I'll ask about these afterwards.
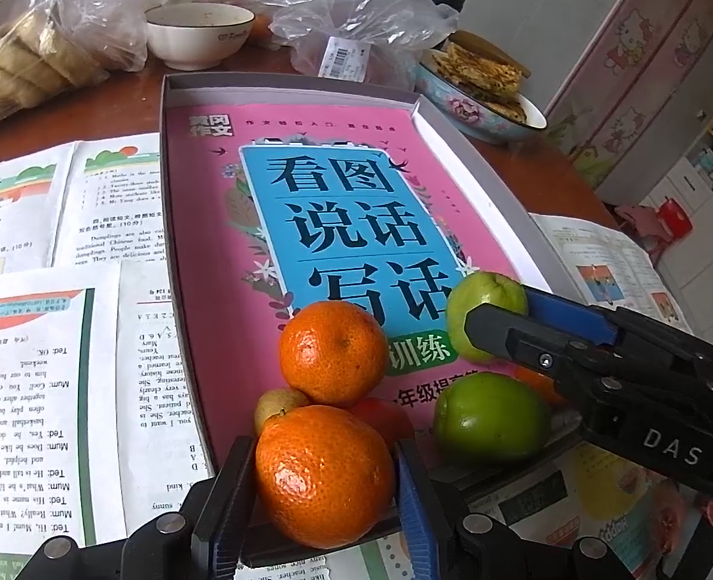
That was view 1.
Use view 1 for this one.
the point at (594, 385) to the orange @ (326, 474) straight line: 3.3 inches.
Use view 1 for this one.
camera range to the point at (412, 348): 7.5 inches.
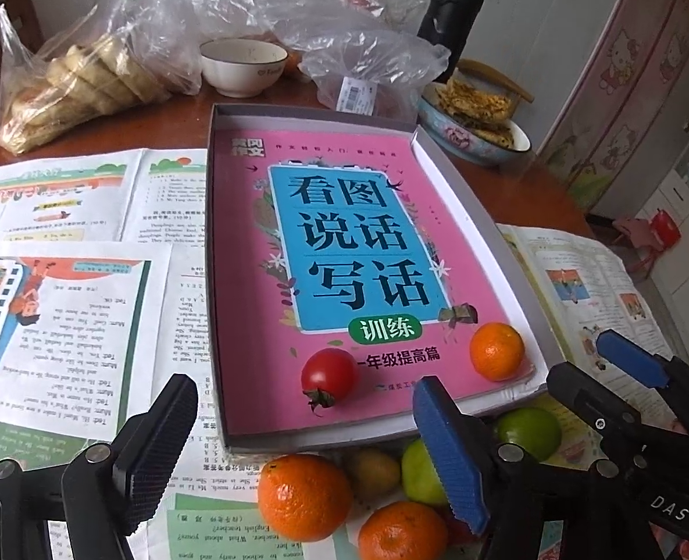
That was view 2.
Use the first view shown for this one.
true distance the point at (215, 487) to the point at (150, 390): 3.3 inches.
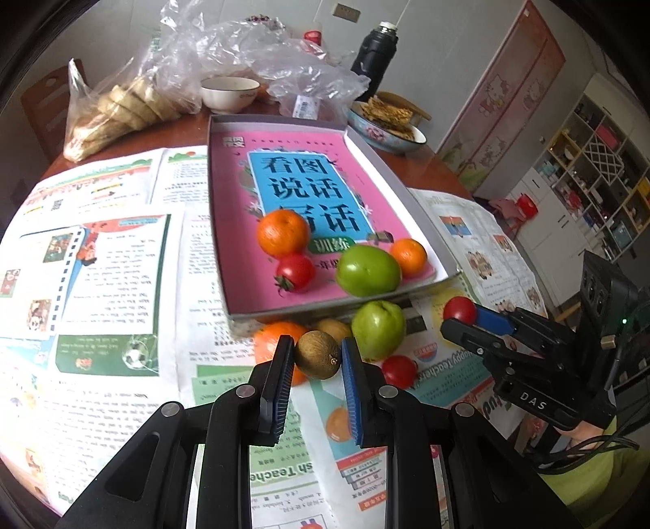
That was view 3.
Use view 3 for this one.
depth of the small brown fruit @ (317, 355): 4.5 inches.
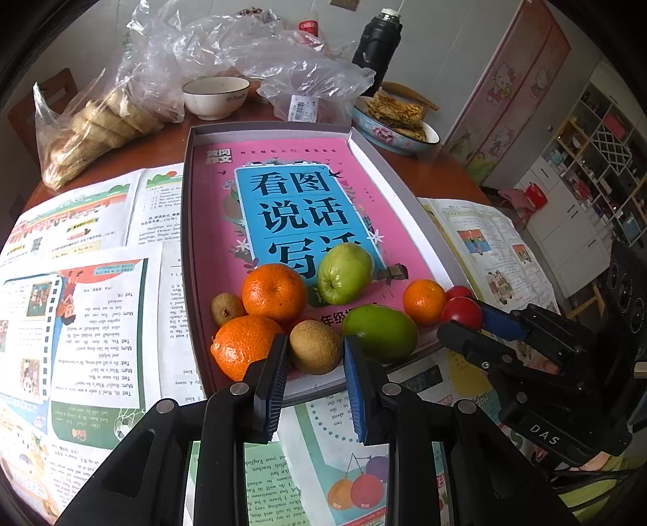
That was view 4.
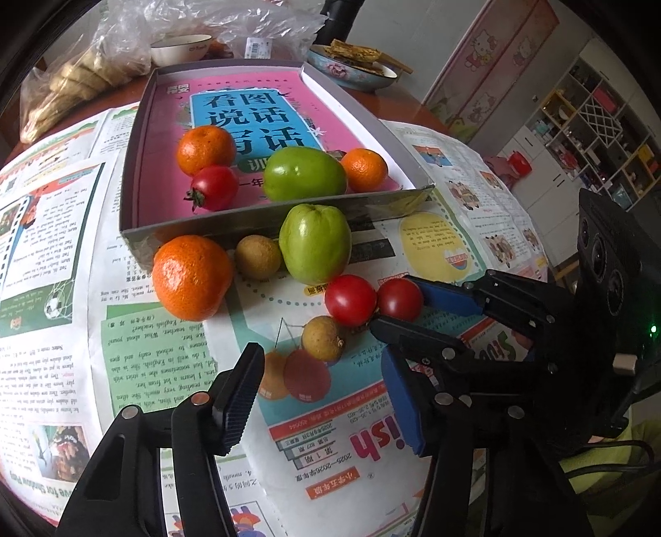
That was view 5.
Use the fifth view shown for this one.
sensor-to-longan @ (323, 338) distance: 4.9 inches.
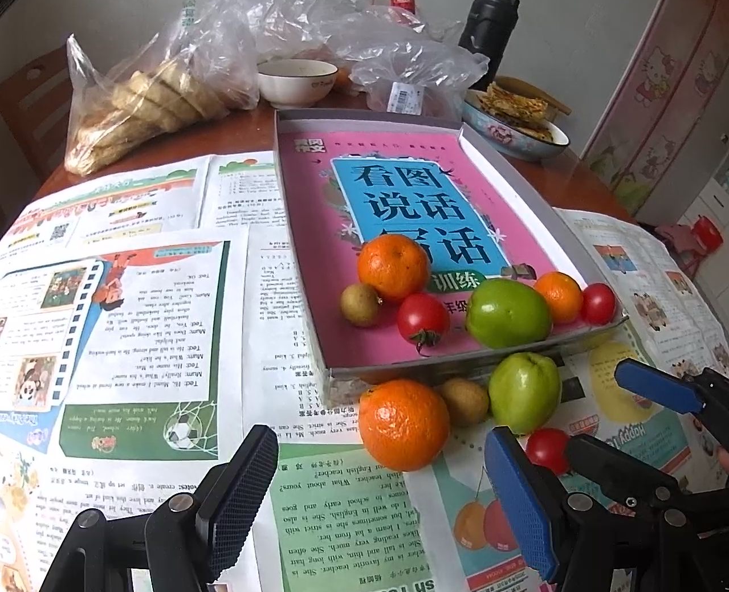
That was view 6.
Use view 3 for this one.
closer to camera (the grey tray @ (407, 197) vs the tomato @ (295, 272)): The tomato.
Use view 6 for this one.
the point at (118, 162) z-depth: 12.1 inches.
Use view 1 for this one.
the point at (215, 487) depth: 3.2 inches.
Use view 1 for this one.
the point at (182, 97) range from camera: 9.9 inches.
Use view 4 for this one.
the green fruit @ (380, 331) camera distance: 5.6 inches.
